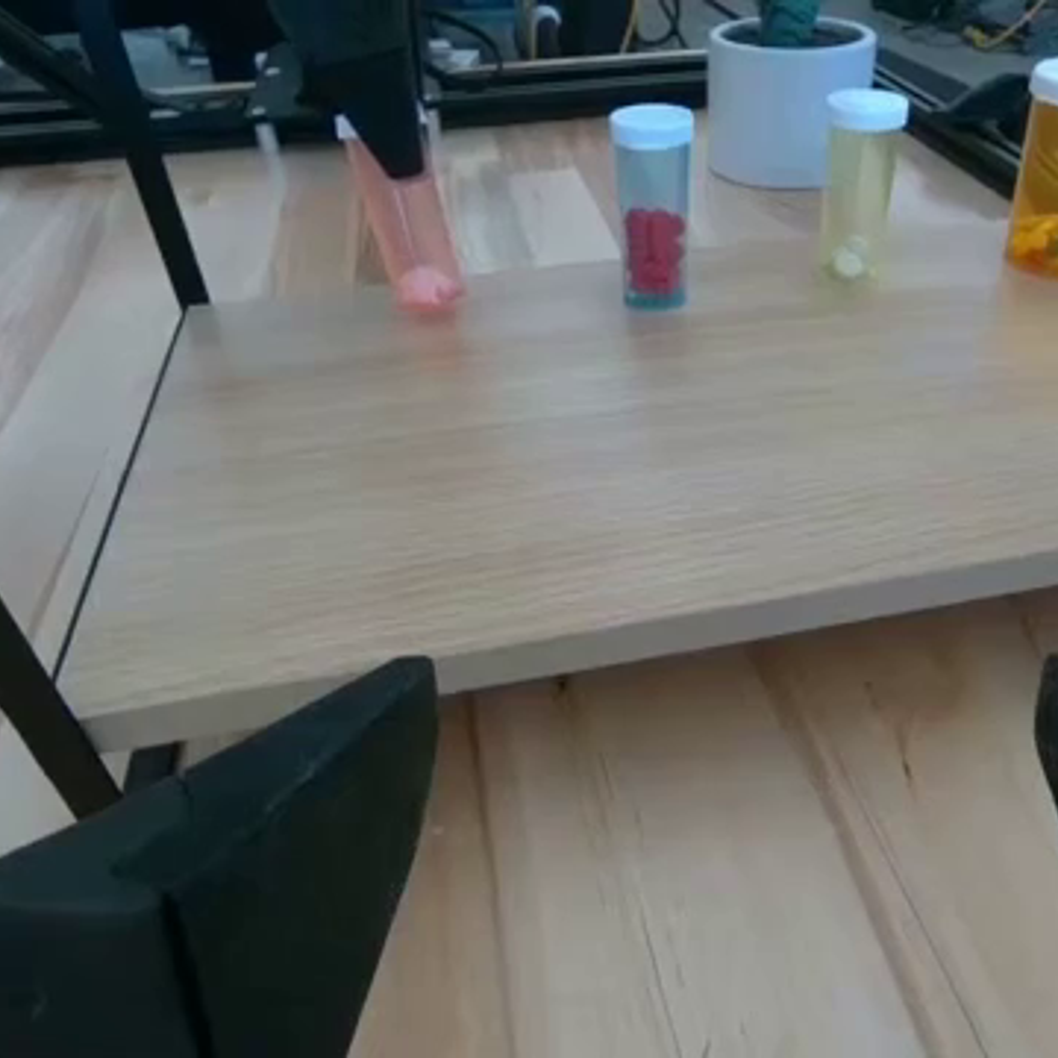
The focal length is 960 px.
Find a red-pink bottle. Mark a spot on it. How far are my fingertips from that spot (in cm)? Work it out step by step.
Where the fingertips would meet: at (744, 695), depth ≈ 10.9 cm
Red-pink bottle: at (650, 204), depth ≈ 32.8 cm
Ahead = object depth − fingertip depth = 32.8 − 10.9 = 21.9 cm
Right of the fingertips ≈ -1.1 cm
Down from the fingertips ≈ -13.2 cm
Straight-line distance = √(ahead² + right² + down²) = √(21.9² + (-1.1)² + (-13.2)²) = 25.6 cm
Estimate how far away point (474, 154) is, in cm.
64.6
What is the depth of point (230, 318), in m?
0.346
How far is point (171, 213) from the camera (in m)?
0.336
